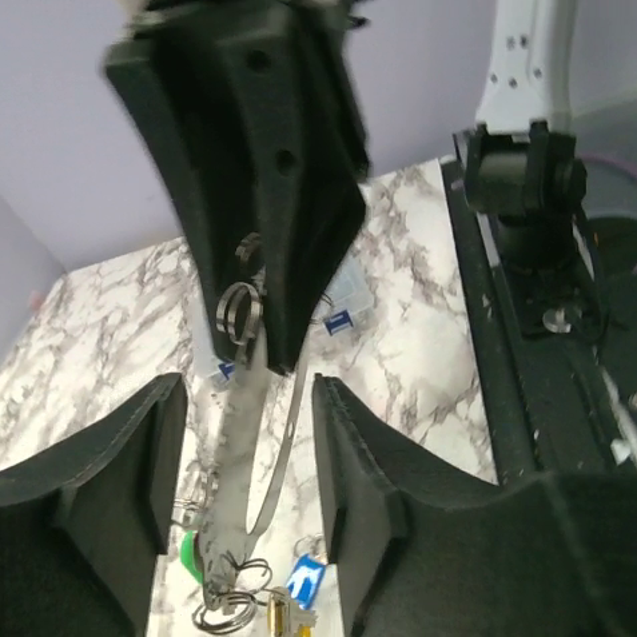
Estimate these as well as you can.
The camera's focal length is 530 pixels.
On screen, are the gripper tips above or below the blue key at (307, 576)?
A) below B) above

B)

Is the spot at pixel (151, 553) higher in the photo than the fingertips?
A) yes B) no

B)

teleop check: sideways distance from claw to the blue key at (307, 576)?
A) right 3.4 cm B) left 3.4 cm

A)

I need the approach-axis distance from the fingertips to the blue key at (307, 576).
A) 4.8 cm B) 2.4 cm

B)

